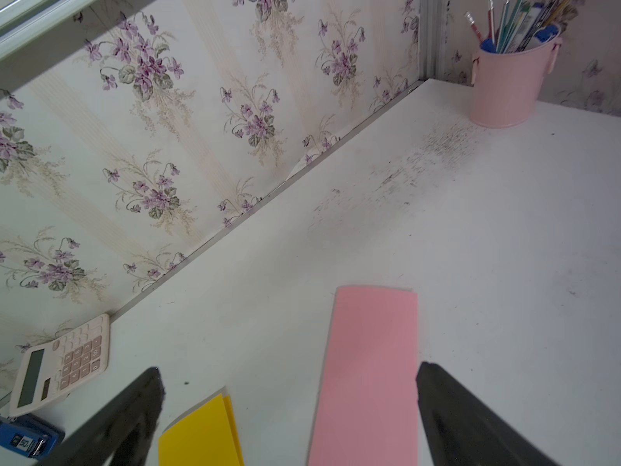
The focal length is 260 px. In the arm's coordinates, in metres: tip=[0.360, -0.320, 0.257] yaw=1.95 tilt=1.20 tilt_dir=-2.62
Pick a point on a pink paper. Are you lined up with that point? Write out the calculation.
Pink paper: at (366, 421)
Spot straight below the gripper: (376, 436)
Error right in the picture ≈ -0.008 m
Error up in the picture ≈ 0.013 m
Picture right, in the arm's axes = (cos(yaw), sin(yaw)) = (cos(1.95), sin(1.95)) = (-0.370, 0.929)
Picture up, in the arm's axes = (-sin(yaw), cos(yaw)) = (-0.929, -0.370)
Move = error right × picture right + error up × picture up = -0.008 × (-0.370, 0.929) + 0.013 × (-0.929, -0.370) = (-0.009, -0.012) m
New position = tip + move = (0.360, -0.320) + (-0.009, -0.012) = (0.351, -0.332) m
Length of the move = √((-0.009)² + (-0.012)²) = 0.015 m
Lined up (within 0.02 m)? 0.015 < 0.02, so yes
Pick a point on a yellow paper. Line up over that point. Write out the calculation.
Yellow paper: at (198, 440)
Spot straight below the gripper: (376, 436)
Error right in the picture ≈ -0.218 m
Error up in the picture ≈ 0.001 m
Picture right, in the arm's axes = (cos(yaw), sin(yaw)) = (cos(1.95), sin(1.95)) = (-0.370, 0.929)
Picture up, in the arm's axes = (-sin(yaw), cos(yaw)) = (-0.929, -0.370)
Move = error right × picture right + error up × picture up = -0.218 × (-0.370, 0.929) + 0.001 × (-0.929, -0.370) = (0.080, -0.203) m
New position = tip + move = (0.360, -0.320) + (0.080, -0.203) = (0.440, -0.523) m
Length of the move = √(0.080² + (-0.203)²) = 0.218 m
Lined up already (within 0.02 m)? 0.218 ≥ 0.02, so no
